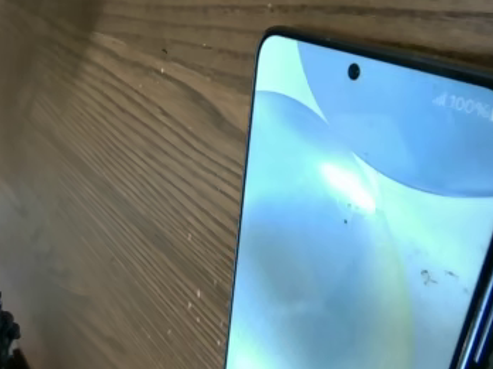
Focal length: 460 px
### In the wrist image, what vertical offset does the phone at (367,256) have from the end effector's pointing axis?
up by 0.011 m

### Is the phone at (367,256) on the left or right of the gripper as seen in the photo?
right

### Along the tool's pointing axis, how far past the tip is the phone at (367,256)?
0.008 m

